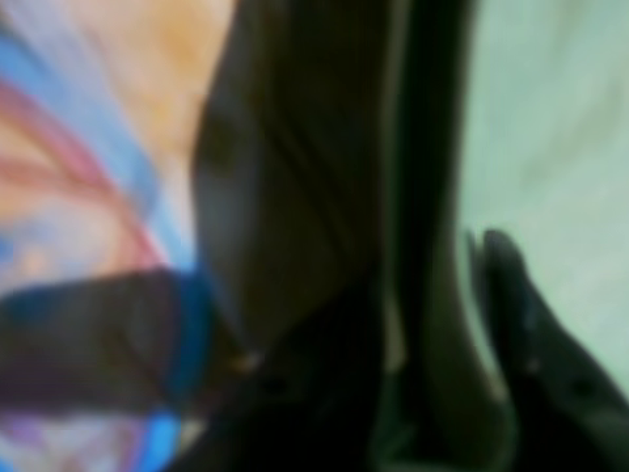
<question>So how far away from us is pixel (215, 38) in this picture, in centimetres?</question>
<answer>9.6</answer>
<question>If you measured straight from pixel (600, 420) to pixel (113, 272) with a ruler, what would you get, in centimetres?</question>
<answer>6.6</answer>
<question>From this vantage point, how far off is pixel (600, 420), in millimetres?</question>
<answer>73</answer>
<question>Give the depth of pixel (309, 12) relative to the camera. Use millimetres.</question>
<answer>99</answer>
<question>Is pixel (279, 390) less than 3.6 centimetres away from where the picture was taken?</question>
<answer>no</answer>
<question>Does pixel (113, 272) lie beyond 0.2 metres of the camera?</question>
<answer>no</answer>
